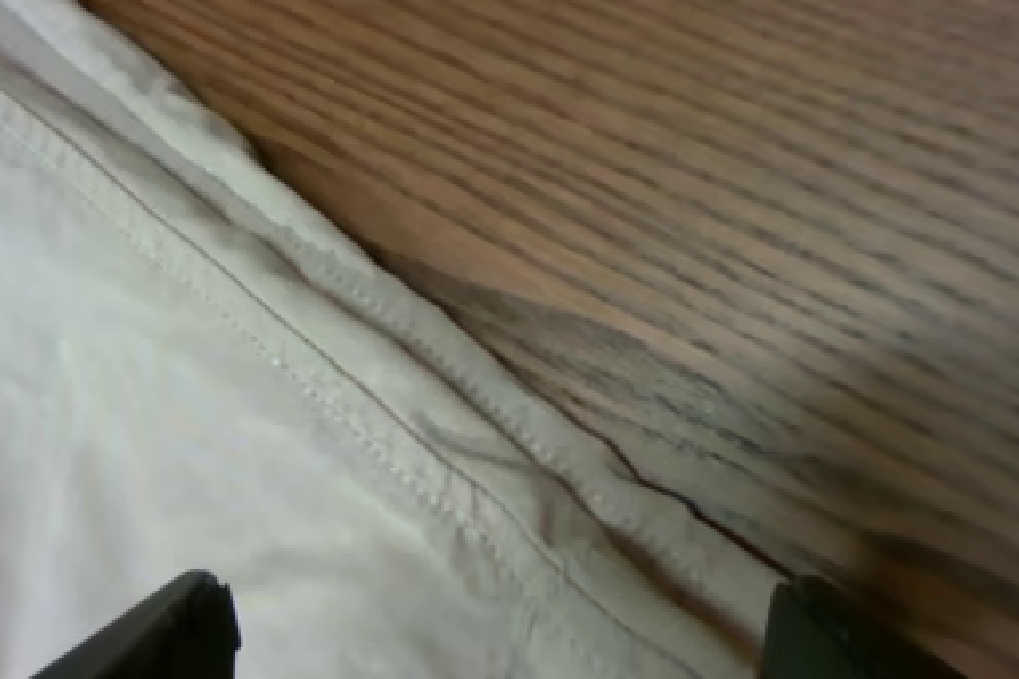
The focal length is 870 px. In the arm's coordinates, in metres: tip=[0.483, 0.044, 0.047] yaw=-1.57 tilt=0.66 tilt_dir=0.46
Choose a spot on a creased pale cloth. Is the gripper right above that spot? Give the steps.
Creased pale cloth: pixel (44, 375)
Spot straight below the gripper: (605, 560)
Error right in the image ~ -0.127 m
Error up in the image ~ 0.033 m
Image right, in the arm's axes = (cos(yaw), sin(yaw)) = (cos(-1.57), sin(-1.57)) = (0.001, -1.000)
Image up, in the arm's axes = (-sin(yaw), cos(yaw)) = (1.000, 0.001)
Move = error right * image right + error up * image up = -0.127 * (0.001, -1.000) + 0.033 * (1.000, 0.001) = (0.033, 0.127) m
Target = tip + move = (0.483, 0.044) + (0.033, 0.127) = (0.516, 0.171) m
Distance to move = sqrt(0.033**2 + 0.127**2) = 0.131 m
Lined up (within 0.02 m)? 0.131 >= 0.02, so no
